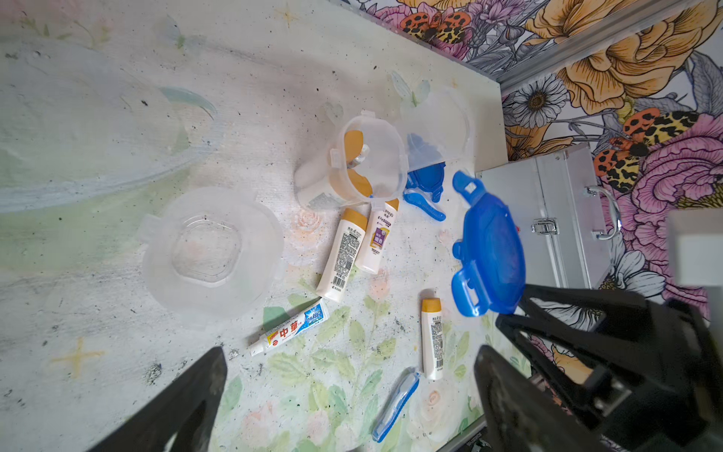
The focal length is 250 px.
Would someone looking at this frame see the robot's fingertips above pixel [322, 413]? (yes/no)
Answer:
Yes.
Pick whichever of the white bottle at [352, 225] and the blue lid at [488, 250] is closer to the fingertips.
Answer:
Measured against the white bottle at [352, 225] and the blue lid at [488, 250], the gripper tips sit closer to the blue lid.
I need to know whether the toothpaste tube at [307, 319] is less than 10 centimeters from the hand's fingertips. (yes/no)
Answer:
no
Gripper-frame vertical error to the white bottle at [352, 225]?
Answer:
The up/down offset of the white bottle at [352, 225] from the tool axis, in the gripper's own frame, is 7.9 centimeters down.
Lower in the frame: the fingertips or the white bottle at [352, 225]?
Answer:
The fingertips are lower in the frame.
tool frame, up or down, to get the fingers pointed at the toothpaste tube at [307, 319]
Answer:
In gripper coordinates, the vertical direction toward the toothpaste tube at [307, 319] is down.
